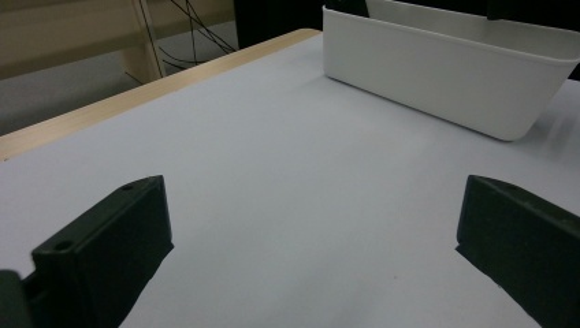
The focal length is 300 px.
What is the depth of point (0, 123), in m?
1.519
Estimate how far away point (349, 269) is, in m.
0.211
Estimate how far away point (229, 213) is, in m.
0.250
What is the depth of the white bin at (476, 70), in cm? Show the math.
True span ≈ 25.8 cm
Opposite edges: (324, 49), (556, 88)
Span in pixels = √((556 − 324)² + (88 − 49)²) = 235 px
Depth = focal length × true span ÷ span in pixels = 300 × 25.8 ÷ 235 = 32.9 cm
